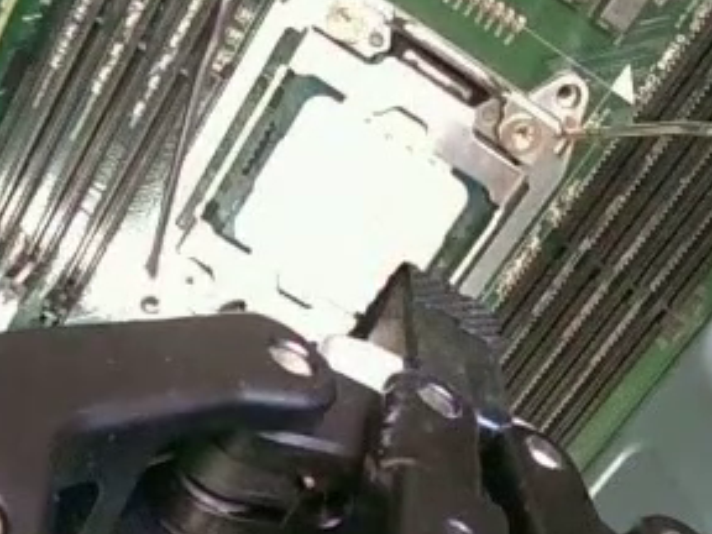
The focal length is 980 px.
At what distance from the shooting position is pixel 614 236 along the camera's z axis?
237 millimetres

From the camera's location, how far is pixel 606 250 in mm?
238

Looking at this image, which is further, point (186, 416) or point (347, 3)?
point (347, 3)

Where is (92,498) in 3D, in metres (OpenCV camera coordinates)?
(-0.026, 0.023, 0.096)

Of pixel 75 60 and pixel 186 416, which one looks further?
pixel 75 60

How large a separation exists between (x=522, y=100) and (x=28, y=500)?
0.172 m

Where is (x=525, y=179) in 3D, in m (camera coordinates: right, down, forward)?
(0.039, -0.020, 0.232)

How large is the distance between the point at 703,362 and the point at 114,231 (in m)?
0.148

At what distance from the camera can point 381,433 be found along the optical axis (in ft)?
0.391

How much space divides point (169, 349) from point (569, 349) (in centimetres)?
15.9

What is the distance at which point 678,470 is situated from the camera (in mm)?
226

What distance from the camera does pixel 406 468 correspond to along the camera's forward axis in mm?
102

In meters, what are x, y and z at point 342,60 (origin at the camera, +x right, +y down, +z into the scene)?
(-0.003, -0.044, 0.220)

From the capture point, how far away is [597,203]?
0.235 meters

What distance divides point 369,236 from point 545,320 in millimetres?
50

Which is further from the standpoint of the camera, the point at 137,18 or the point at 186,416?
the point at 137,18

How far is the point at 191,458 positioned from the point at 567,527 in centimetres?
4.5

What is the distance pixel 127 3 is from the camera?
22.0 centimetres

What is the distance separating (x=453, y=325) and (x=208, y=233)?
9.2cm

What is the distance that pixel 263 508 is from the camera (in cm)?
11.2

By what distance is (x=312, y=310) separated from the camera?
9.33 inches
